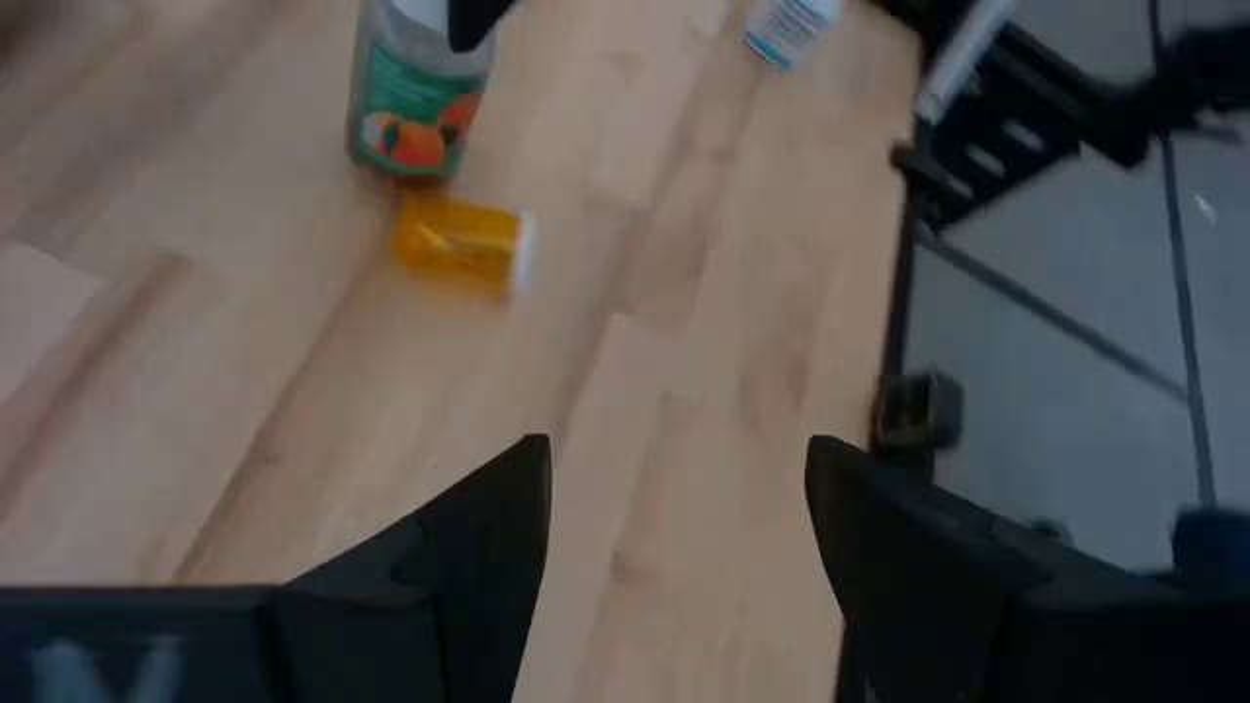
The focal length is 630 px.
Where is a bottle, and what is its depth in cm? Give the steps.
Location: (422, 59)
Opposite edges: (351, 76), (481, 92)
Size in the image = √((481 − 351)² + (92 − 76)²) = 131 px
Actual size ≈ 6.2 cm
Distance from the camera = focal length × actual size ÷ size in the image = 630 × 6.2 ÷ 131 = 29.8 cm
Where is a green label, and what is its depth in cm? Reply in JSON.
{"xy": [418, 104], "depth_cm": 30.3}
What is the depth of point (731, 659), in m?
0.344
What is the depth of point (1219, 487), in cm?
196.2
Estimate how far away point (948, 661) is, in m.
0.069
